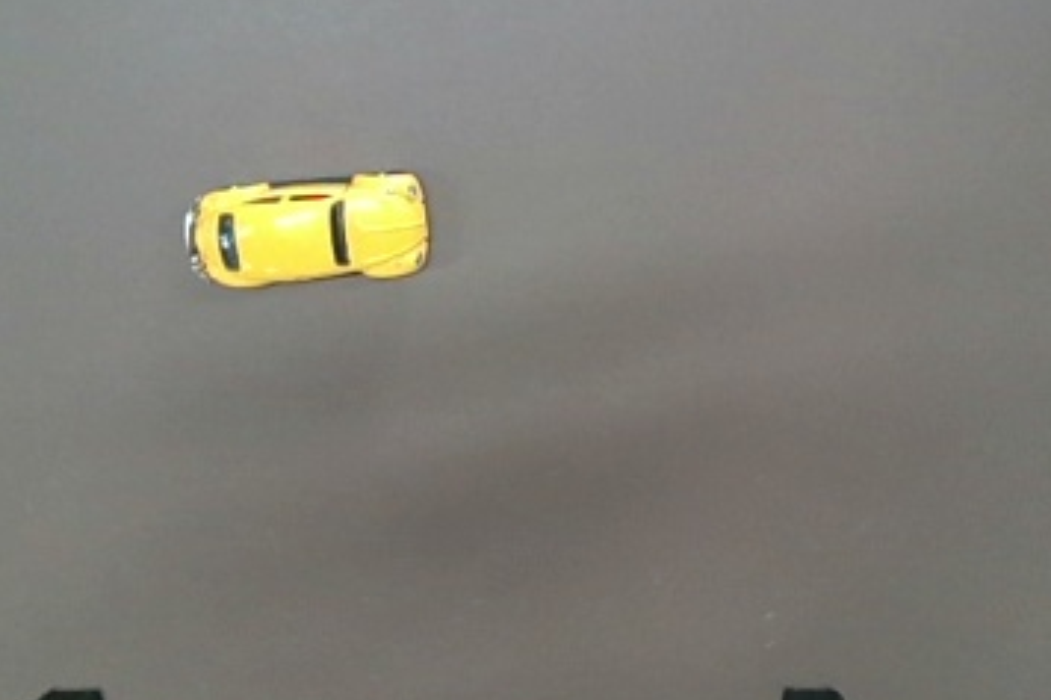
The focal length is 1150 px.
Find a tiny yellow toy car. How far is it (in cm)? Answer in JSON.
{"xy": [308, 231], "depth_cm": 50.6}
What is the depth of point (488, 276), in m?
0.546
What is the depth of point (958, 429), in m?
0.571
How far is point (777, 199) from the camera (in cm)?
54.5
